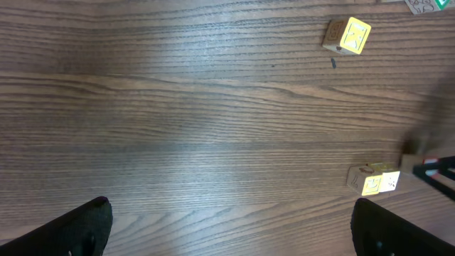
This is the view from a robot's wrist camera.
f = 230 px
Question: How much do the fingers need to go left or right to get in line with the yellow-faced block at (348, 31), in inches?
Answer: right: 4.9 in

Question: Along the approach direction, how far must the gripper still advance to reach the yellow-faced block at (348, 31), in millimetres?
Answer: 183 mm

